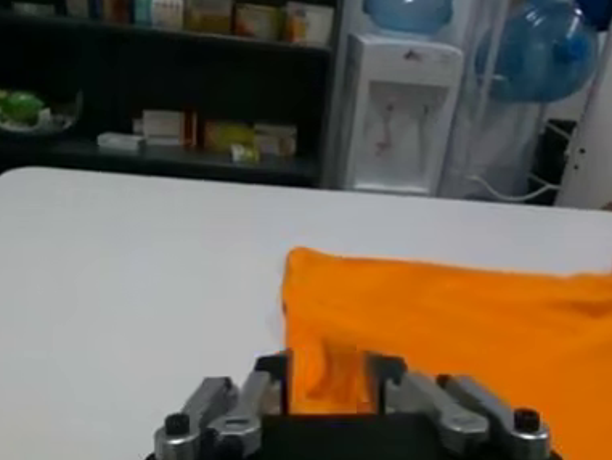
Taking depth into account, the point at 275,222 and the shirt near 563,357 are 0.28 m apart.
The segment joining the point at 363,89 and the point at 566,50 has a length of 0.54 m.
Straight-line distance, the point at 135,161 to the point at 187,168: 0.16 m.
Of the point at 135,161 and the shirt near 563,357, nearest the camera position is the shirt near 563,357.
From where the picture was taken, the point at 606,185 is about 2.05 m away.
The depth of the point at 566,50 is 1.41 m.
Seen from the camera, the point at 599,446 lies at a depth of 0.29 m.
